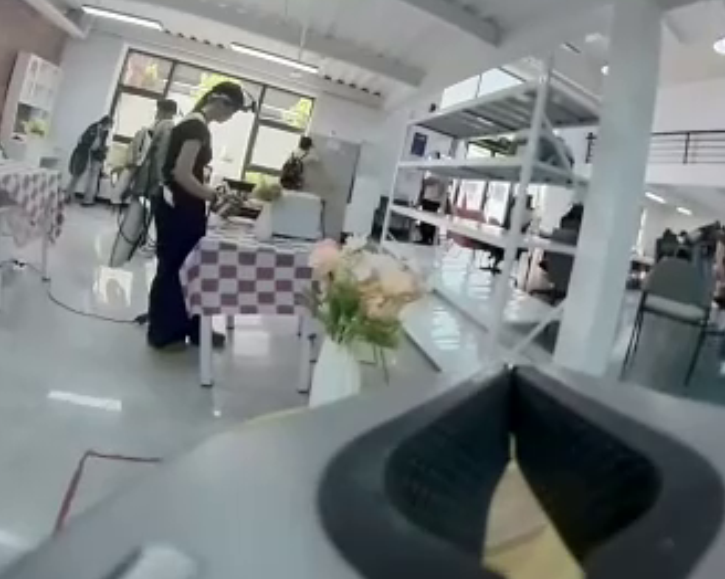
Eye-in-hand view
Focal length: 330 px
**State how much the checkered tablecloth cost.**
Can't tell from the photo

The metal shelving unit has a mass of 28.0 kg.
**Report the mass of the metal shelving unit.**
The metal shelving unit has a mass of 28.0 kg.

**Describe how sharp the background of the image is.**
Somewhat blurry

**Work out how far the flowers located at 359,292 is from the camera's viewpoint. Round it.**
Its depth is about 0.5 m.

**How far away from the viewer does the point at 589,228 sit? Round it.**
1.4 m.

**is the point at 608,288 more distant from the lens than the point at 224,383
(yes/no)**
No

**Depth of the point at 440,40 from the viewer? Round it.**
Depth: 2.9 m.

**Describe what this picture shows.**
A bright, open indoor space with people standing near tables with checkered cloths, metal shelves to the right, and a vase of flowers behind a dark gripper in the foreground.

